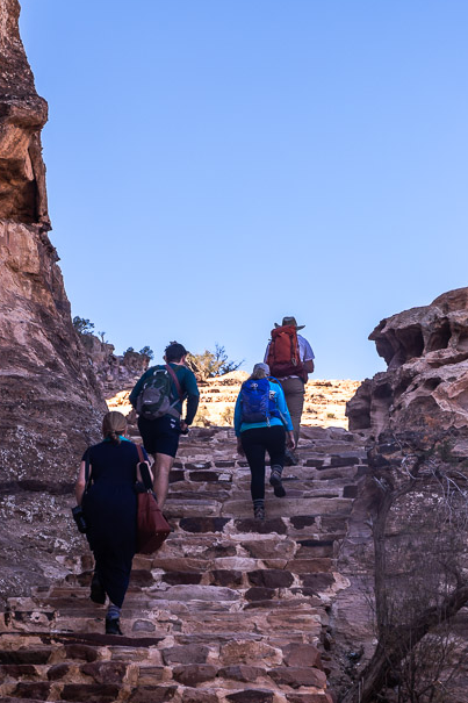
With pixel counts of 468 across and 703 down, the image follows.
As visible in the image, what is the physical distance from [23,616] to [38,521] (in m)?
1.68

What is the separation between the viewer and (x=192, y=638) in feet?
22.1

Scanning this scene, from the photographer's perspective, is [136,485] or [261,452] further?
[261,452]

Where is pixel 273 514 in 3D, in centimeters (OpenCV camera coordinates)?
(38, 157, 943)

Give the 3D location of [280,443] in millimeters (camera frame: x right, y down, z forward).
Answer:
(459, 907, 9650)

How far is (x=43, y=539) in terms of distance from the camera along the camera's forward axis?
843 cm

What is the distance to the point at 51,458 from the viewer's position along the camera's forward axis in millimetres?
9413

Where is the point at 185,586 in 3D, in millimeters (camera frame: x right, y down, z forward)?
(-386, 1857, 7756)

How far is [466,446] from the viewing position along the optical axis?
31.9ft

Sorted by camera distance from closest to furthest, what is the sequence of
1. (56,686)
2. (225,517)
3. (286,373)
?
(56,686), (225,517), (286,373)

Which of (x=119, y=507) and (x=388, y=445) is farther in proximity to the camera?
(x=388, y=445)

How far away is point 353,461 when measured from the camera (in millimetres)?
11309

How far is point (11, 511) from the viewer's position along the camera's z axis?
8530 mm

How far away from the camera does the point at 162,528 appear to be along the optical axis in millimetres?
6803

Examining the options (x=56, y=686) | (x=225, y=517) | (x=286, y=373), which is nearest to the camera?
(x=56, y=686)

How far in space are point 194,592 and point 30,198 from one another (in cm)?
661

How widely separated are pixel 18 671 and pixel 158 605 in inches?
54.1

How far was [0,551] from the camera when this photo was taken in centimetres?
784

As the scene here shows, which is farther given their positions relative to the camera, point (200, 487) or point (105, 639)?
point (200, 487)

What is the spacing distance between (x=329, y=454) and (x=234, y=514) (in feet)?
8.54

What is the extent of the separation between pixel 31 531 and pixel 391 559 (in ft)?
10.2

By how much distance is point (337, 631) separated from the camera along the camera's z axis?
727cm

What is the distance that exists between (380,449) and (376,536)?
3.01 meters
